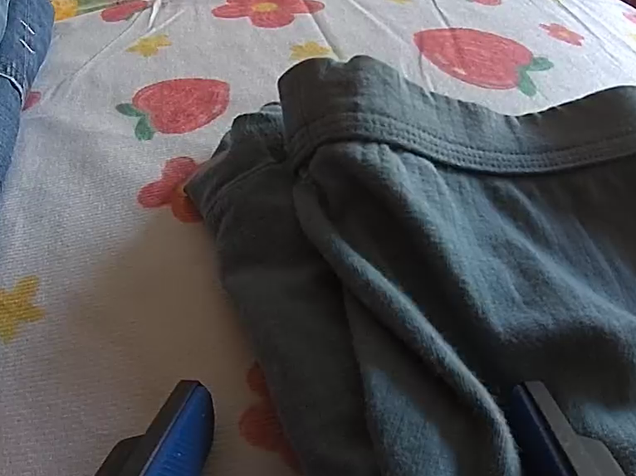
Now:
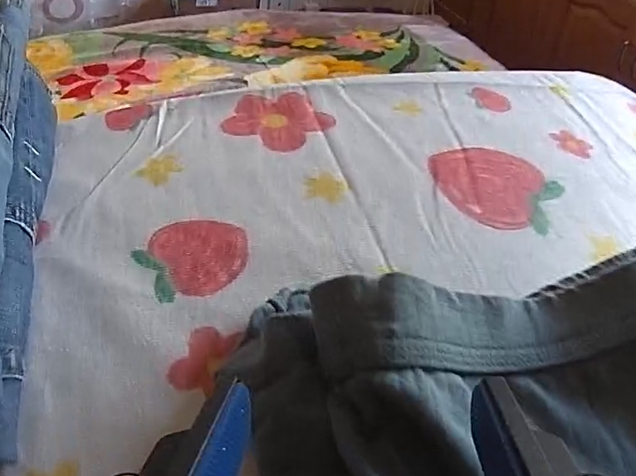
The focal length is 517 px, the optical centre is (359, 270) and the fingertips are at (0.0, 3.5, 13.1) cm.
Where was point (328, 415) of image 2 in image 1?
[293, 201]
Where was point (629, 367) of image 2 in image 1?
[621, 190]
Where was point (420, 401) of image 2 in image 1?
[384, 172]
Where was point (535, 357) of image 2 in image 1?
[517, 163]
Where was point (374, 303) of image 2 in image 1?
[338, 81]
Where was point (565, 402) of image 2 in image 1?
[550, 214]
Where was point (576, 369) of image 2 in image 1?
[562, 181]
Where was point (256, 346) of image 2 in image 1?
[224, 151]
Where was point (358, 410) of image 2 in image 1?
[321, 188]
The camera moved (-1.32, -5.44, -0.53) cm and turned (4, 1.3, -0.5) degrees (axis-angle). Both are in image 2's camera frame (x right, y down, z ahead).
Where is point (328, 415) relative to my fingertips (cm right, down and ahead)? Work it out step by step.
Match in image 1: (293, 201)
Lens distortion: small
Corrected for the turn = (293, 201) rotated by (-4, -1.3, 0.5) degrees = (282, 237)
Parallax in y = 237 - 415 = -178 px
Pixels from centre = 237 - 270 = -33 px
Depth = (focal length * move down - pixels from centre * move ahead) / parallax = (517 * (-5.44) - (-33) * (-0.53)) / (-178) = (-2812.48 - 17.49) / (-178) = -2829.97 / (-178) = 15.9 cm
Right of the camera = (x - centre x) * depth / focal length = (328 - 359) * 15.9 / 517 = -1.0 cm
Down from the camera = (y - centre y) * depth / focal length = (415 - 270) * 15.9 / 517 = 4.5 cm
Offset = (right, down, depth) - fingertips = (-1.0, 4.5, 15.9) - (0.0, 3.5, 13.1) = (-1.0, 1.0, 2.8) cm
Between the fingers? no
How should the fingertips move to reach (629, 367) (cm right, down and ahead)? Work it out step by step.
Match in image 1: (621, 190)
Lens distortion: too large to triangulate
Estimated depth: about 17.2 cm
Right of the camera: about 10.1 cm
Down from the camera: about 3.6 cm
Offset = (right, down, depth) - fingertips = (10.1, 3.6, 17.2) - (0.0, 3.5, 13.1) = (10.1, 0.1, 4.1) cm
Between the fingers? no
